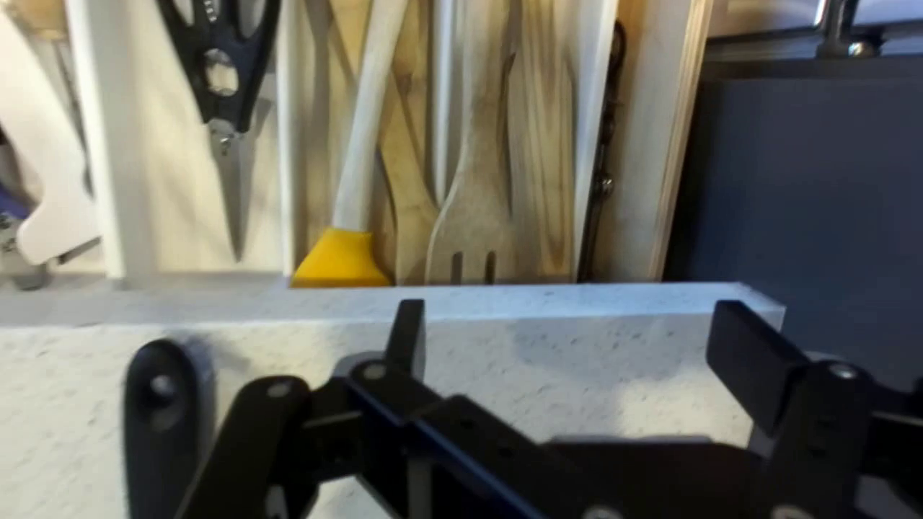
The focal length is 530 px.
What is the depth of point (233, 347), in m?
0.217
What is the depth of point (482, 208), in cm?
30.5
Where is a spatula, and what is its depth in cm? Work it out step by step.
Pixel: (539, 112)
Edges: (508, 142), (572, 140)
Size in the image = √((572 - 508)² + (142 - 140)²) = 64 px
True size ≈ 4.2 cm
Distance from the camera = focal length × true size / size in the image = 530 × 4.2 / 64 = 34.8 cm
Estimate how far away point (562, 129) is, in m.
0.343
